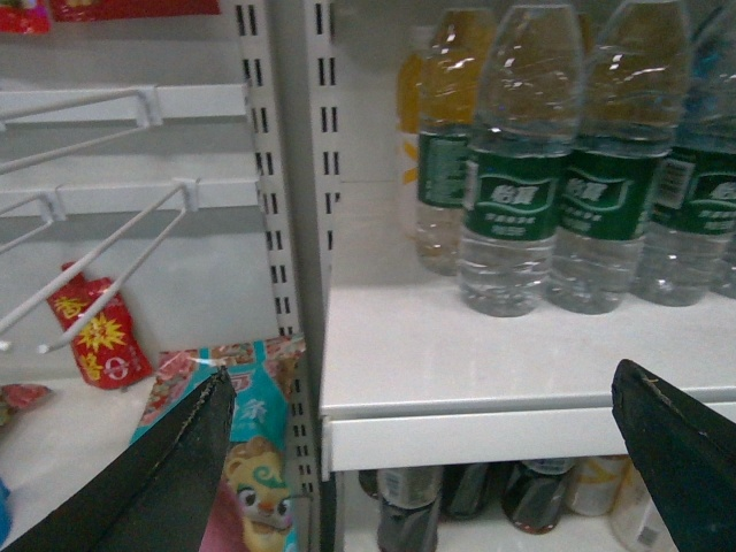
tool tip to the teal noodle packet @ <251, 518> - 387 mm
